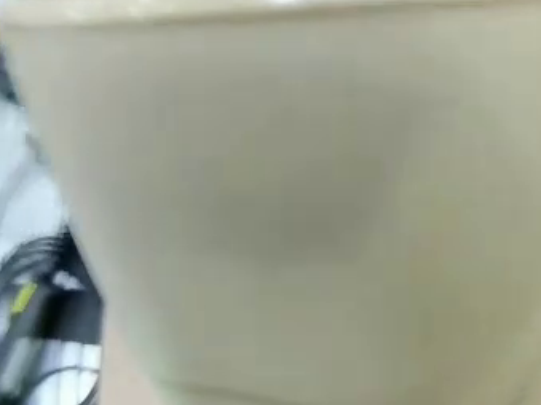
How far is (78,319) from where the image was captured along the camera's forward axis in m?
0.606

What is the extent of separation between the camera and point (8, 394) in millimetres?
577

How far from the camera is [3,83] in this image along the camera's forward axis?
703 millimetres

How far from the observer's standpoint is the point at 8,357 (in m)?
0.578
